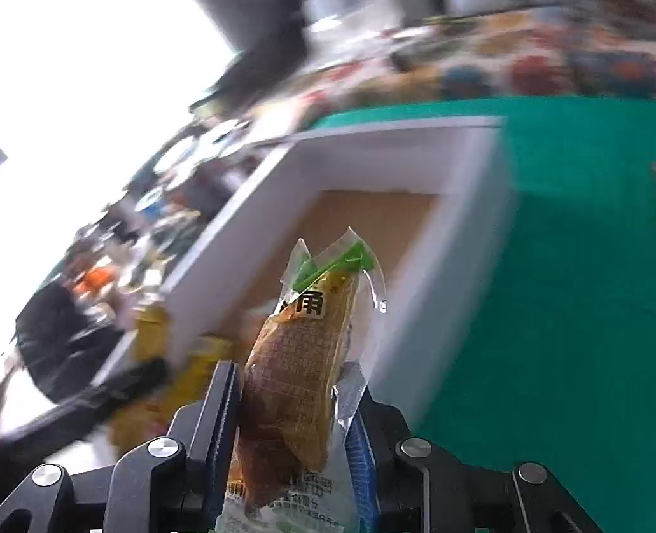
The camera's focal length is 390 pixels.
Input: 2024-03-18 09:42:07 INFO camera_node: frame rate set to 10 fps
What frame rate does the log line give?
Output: The log line gives a frame rate of 10 fps.
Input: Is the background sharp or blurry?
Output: The background is blurry, while the packet near the camera is somewhat clearer.
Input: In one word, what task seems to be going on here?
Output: Grasping
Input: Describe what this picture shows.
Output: A black gripper holds a clear plastic packet of brown food in front of a white box on a green surface, with a blurry, cluttered background.
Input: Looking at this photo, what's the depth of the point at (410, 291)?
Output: Roughly 291 mm.
